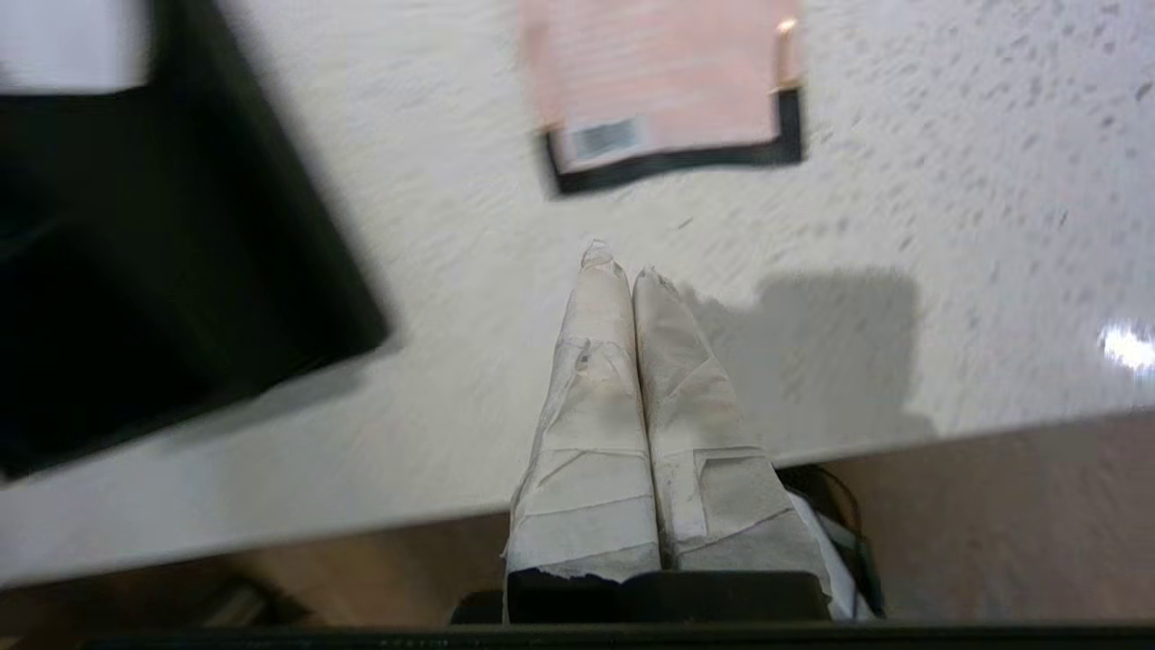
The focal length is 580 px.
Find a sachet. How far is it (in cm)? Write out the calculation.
Location: (664, 98)
Endpoints: (531, 98), (802, 91)
Apparent size = √((802 - 531)² + (98 - 91)²) = 271 px
True size ≈ 8.3 cm
Depth = focal length · true size / apparent size = 580 · 8.3 / 271 = 17.8 cm
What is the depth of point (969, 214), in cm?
16.3
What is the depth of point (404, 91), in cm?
20.0
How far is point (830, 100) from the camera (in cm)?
16.3
